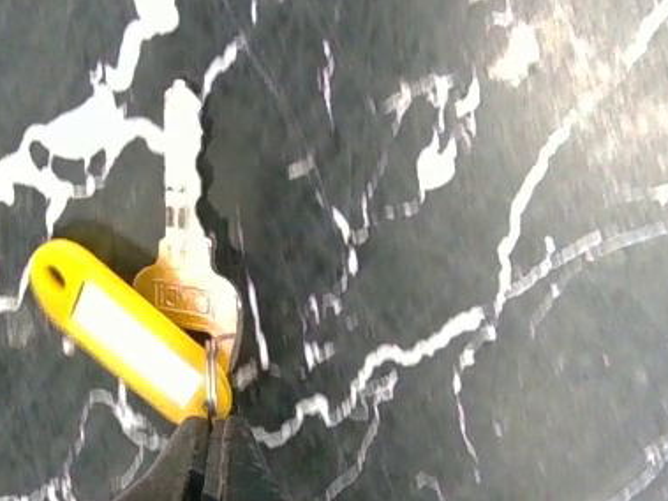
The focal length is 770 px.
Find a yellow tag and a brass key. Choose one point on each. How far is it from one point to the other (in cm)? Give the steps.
Yellow tag: pixel (92, 304), depth ≈ 14.7 cm
Brass key: pixel (180, 283), depth ≈ 15.0 cm
Difference across the image ≈ 1.7 cm
Depth difference = 15.0 - 14.7 = 0.3 cm
Distance = √(difference across the image² + depth difference²) = √(1.7² + 0.3²) = 1.7 cm
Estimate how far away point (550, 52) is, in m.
0.123
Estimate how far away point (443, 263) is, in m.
0.139
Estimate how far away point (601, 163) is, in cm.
12.8
